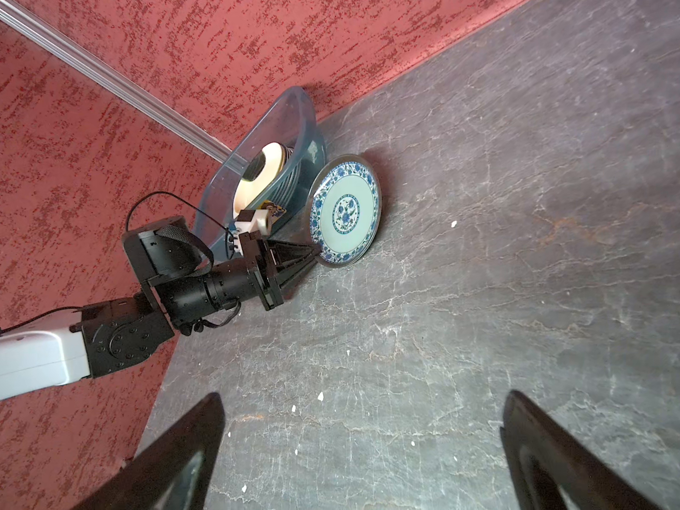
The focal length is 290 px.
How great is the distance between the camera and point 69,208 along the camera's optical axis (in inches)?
24.85

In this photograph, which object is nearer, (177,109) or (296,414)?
(296,414)

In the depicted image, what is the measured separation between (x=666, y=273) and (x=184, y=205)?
88.3 centimetres

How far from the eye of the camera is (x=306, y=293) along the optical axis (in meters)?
0.433

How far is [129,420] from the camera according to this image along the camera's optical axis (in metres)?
0.675

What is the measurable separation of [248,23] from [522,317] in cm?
58.1

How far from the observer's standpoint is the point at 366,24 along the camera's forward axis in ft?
1.442

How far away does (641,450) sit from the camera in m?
0.160

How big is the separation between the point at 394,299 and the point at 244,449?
0.945ft

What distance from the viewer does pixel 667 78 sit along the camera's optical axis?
0.686ft

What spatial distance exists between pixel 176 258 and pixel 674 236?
45.2 cm

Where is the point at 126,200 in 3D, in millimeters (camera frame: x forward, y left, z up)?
(700, 494, 119)

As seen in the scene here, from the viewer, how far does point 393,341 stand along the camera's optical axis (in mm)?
303

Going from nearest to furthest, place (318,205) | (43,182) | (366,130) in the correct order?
(318,205)
(366,130)
(43,182)

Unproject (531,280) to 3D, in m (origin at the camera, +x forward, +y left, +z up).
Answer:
(0.230, -0.161, -0.020)

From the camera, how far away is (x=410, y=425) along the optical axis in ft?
0.853

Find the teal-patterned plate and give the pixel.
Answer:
[347, 209]

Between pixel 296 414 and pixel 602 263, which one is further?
pixel 296 414
